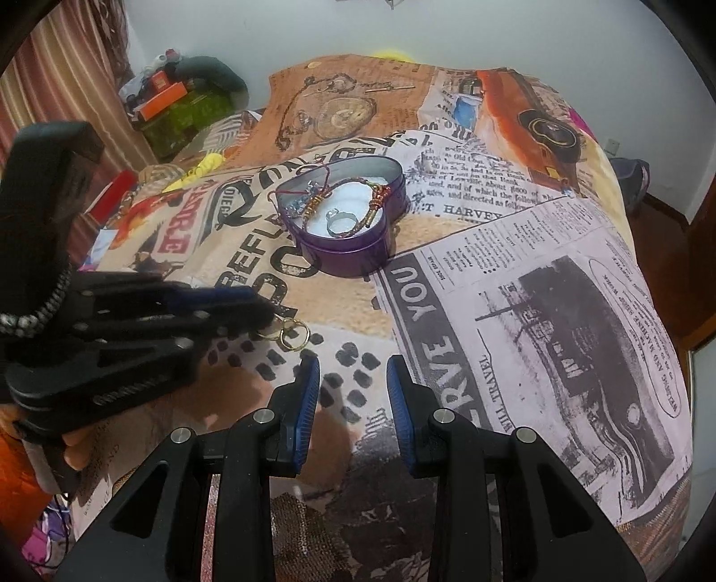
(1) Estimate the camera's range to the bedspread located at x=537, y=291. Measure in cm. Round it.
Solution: 14
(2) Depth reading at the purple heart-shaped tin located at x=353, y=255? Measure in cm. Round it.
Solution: 17
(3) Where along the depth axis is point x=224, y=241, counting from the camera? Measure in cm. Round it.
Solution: 21
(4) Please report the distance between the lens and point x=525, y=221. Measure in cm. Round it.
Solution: 18
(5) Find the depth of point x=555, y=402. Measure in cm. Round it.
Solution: 10
